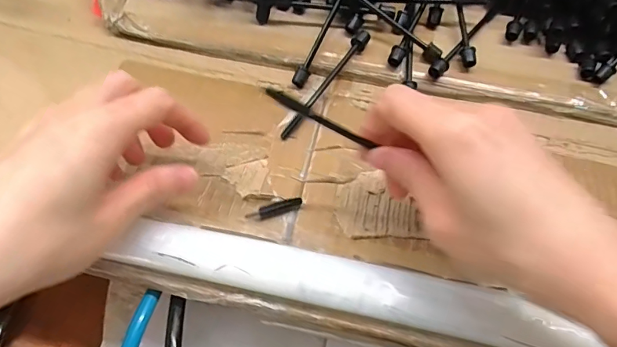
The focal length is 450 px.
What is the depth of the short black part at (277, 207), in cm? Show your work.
Edge pixels: (245, 217), (302, 200)
True span: about 3.4 cm
Span in pixels = sqrt((302 - 245)^2 + (217 - 200)^2) = 59 px
Depth = focal length * true span / span in pixels = 450 * 3.4 / 59 = 25.9 cm
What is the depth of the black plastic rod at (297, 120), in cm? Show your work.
Edge pixels: (366, 31), (284, 140)
True span: about 9.2 cm
Span in pixels = sqrt((366 - 284)^2 + (140 - 31)^2) = 136 px
Depth = focal length * true span / span in pixels = 450 * 9.2 / 136 = 30.4 cm
